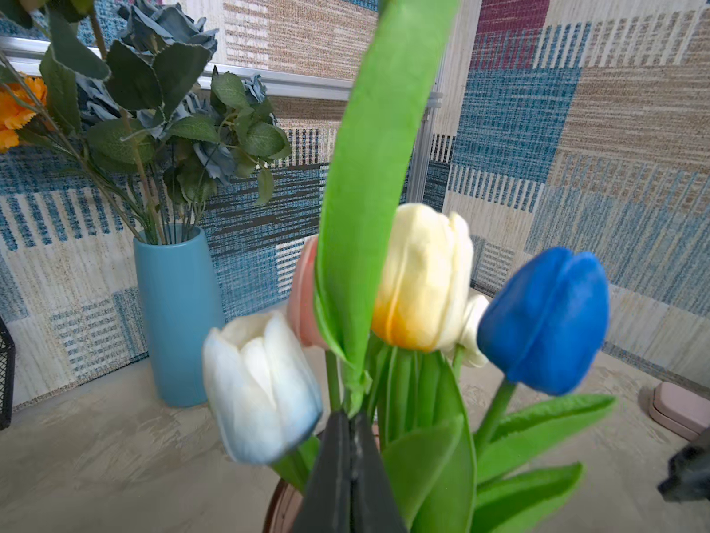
Seen from the camera, the surface at [561, 309] lies at a depth of 8.9 cm.
In camera coordinates, the blue vase at [178, 318] has a depth of 34.1 cm.
As far as I can tell, the surface at [580, 402] is 12.7 cm from the camera.
The distance between the lens and the surface at [658, 426] is 44.0 cm.
Of the surface at [124, 260] and the surface at [2, 473], the one nearer the lens is the surface at [2, 473].
